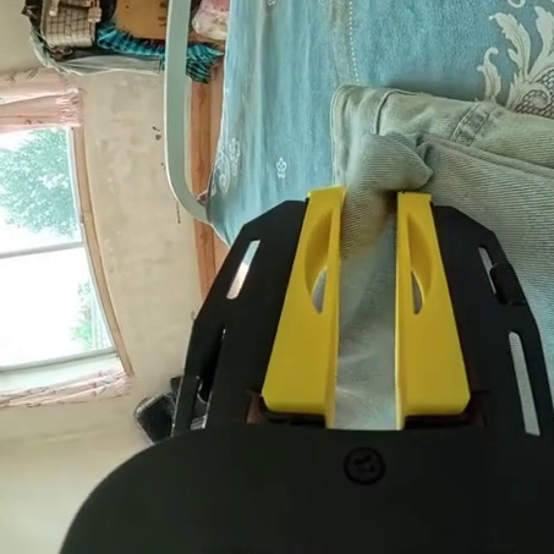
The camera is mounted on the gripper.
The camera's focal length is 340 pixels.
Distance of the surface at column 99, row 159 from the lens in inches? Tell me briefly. Roughly 83.9in.
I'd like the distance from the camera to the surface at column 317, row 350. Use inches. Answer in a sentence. I'd say 2.9in.
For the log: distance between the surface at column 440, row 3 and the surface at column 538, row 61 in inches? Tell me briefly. Estimated: 2.9in.
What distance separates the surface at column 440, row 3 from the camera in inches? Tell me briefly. Looks like 5.4in.
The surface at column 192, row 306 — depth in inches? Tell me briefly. Roughly 120.1in.
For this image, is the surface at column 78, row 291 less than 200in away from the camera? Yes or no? Yes
